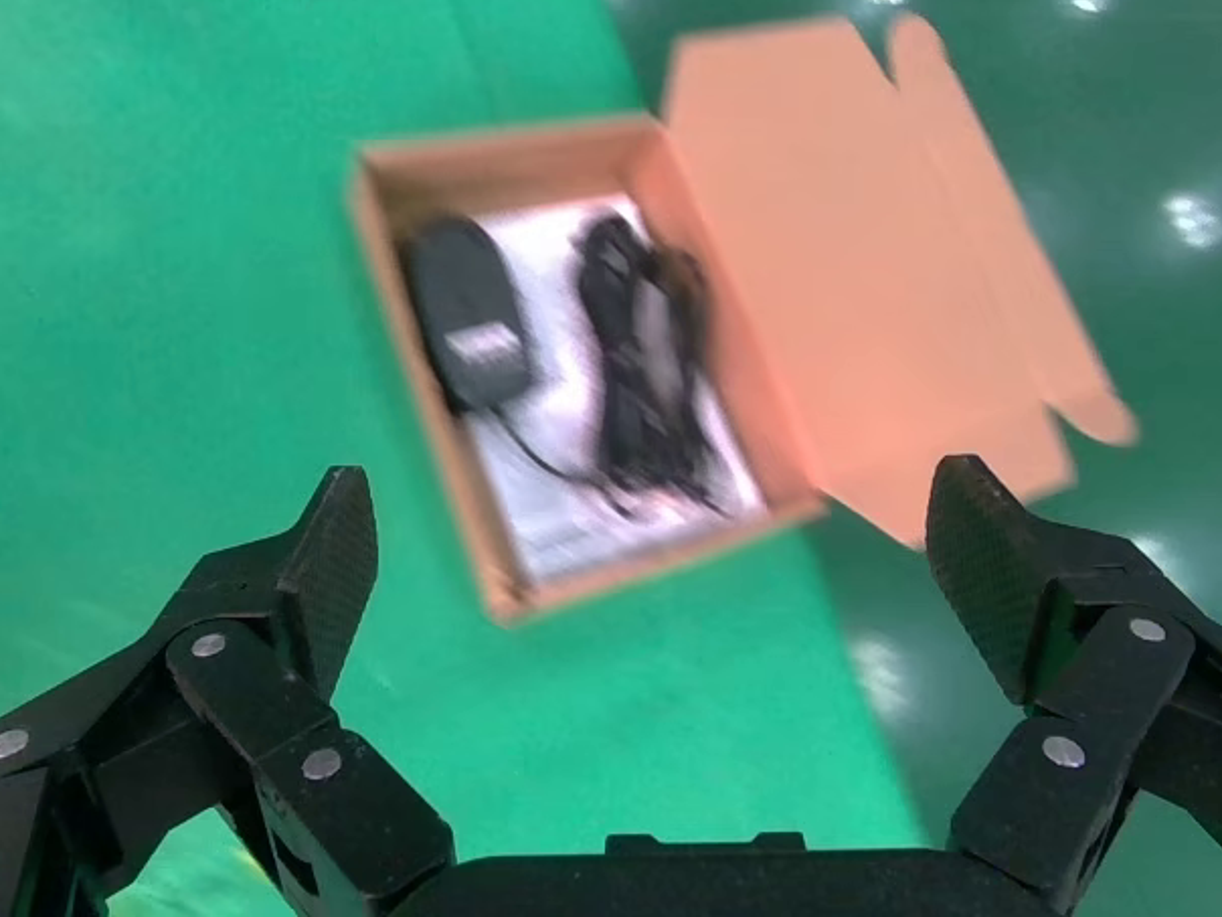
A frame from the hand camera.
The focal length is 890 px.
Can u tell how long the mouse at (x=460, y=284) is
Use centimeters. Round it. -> Roughly 11 centimeters at its longest.
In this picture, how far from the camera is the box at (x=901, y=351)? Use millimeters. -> The camera is 520 millimeters from the box at (x=901, y=351).
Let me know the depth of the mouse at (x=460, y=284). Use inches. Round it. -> It's about 18 inches away.
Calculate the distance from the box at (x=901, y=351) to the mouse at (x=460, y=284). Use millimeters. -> That's roughly 259 millimeters.
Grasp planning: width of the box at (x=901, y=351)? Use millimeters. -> Around 257 millimeters, I'd say.
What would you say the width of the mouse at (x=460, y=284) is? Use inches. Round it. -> I'd put it at 2 inches.
